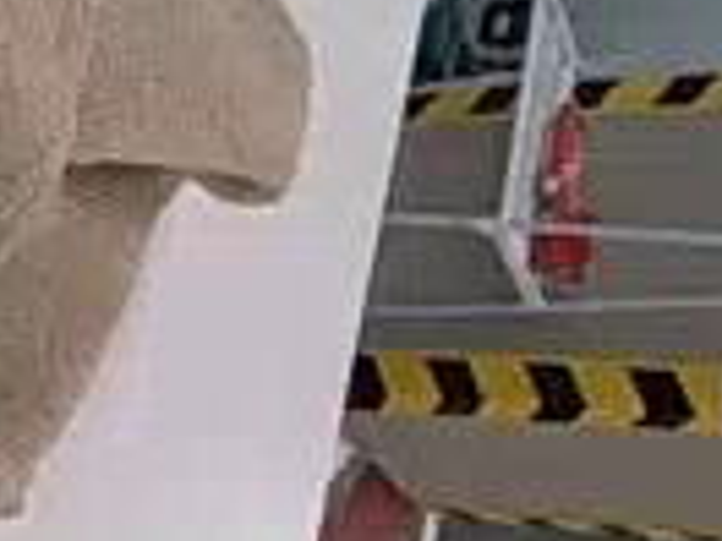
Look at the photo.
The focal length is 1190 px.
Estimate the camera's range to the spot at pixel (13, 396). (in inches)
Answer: 9.5 inches
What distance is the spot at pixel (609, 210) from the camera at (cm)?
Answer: 232.6 centimetres
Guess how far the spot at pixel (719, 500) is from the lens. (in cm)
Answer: 244.9 centimetres
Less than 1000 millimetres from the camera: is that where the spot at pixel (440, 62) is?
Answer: no
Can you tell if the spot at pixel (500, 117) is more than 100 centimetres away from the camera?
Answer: yes
